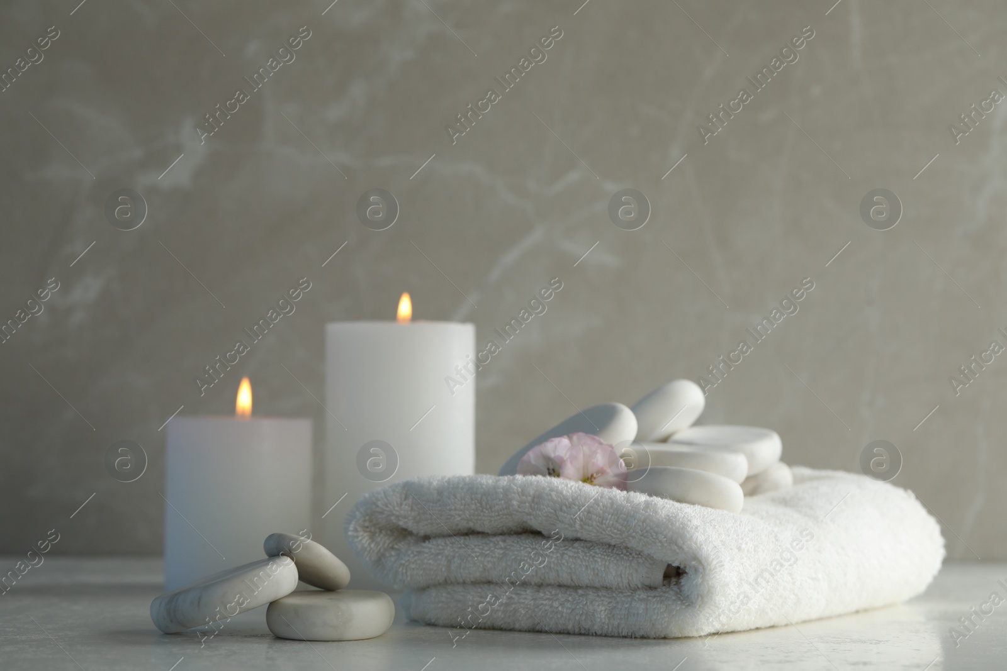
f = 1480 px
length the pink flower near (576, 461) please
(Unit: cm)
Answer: about 4.6 cm
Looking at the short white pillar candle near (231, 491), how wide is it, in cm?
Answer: about 7.5 cm
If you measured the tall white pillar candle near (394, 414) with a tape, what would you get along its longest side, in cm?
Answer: about 12.0 cm
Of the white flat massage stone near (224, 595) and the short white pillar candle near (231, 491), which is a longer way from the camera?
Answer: the short white pillar candle
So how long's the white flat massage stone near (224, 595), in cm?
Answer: about 6.1 cm
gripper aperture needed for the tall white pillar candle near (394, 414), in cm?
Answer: about 7.7 cm
